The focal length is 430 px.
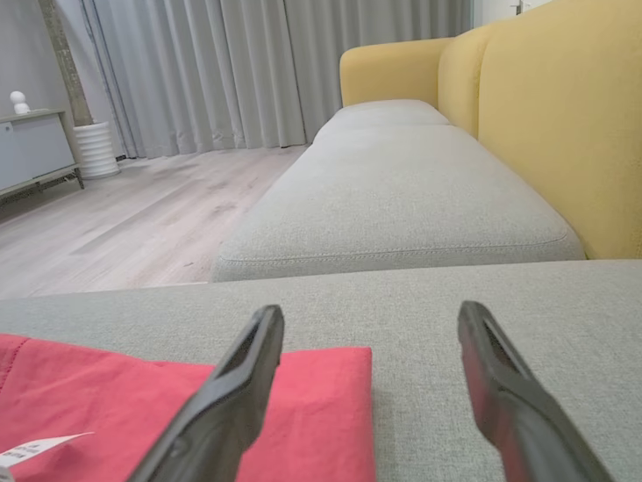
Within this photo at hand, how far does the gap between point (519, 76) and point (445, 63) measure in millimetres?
1413

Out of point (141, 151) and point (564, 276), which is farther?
point (141, 151)

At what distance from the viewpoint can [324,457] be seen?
0.181 m

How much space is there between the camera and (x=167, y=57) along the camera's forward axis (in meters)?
3.739

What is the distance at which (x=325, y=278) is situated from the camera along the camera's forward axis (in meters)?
0.446

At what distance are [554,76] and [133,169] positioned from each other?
3332mm

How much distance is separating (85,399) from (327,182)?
2.166ft

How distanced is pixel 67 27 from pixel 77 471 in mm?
4066

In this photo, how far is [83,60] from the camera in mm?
3644

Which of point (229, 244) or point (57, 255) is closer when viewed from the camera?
point (229, 244)

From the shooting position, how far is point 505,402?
73 millimetres

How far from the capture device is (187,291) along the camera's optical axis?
451mm

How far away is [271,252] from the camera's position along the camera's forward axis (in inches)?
24.75

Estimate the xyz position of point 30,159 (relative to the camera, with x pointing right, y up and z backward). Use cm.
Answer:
(-163.0, 45.3, -261.0)

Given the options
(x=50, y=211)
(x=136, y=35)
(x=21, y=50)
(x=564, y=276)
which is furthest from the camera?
(x=136, y=35)

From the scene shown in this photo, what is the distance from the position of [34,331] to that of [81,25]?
400.7cm

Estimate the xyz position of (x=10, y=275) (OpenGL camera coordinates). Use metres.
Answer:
(-1.136, -0.129, -1.666)

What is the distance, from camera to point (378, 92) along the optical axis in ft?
9.008

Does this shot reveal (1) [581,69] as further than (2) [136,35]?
No

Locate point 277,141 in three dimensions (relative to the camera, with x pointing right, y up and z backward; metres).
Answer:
(-0.364, 0.843, -3.848)

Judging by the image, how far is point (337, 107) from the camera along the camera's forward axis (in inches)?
144.40

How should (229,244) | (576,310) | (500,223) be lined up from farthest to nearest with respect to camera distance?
(229,244) > (500,223) > (576,310)

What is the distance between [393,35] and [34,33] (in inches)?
98.01
